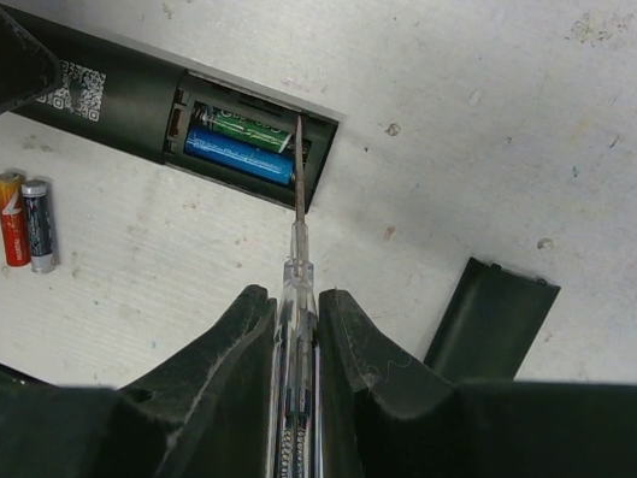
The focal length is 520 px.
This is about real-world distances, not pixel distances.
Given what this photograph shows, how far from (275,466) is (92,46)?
0.163 m

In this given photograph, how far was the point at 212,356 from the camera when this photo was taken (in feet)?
0.290

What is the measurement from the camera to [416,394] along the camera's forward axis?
7.1 cm

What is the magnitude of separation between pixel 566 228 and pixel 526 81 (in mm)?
61

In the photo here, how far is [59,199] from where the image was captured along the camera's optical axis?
0.756 feet

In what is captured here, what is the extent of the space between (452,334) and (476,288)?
0.078 feet

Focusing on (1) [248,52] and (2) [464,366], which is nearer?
(1) [248,52]

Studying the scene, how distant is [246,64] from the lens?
0.652 feet

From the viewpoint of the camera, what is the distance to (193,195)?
8.77 inches

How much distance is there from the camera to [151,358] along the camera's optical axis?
26.0 cm

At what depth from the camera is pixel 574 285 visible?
0.723 ft

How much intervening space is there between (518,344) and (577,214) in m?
0.060

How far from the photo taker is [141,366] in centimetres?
26.3

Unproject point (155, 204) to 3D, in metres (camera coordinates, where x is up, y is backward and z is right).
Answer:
(0.015, -0.226, -0.071)

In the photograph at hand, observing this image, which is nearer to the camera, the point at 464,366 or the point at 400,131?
the point at 400,131

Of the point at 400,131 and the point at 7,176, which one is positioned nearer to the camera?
the point at 400,131

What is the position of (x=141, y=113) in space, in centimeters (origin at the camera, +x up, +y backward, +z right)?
(4.8, -19.6, -6.7)

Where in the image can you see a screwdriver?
(296,243)
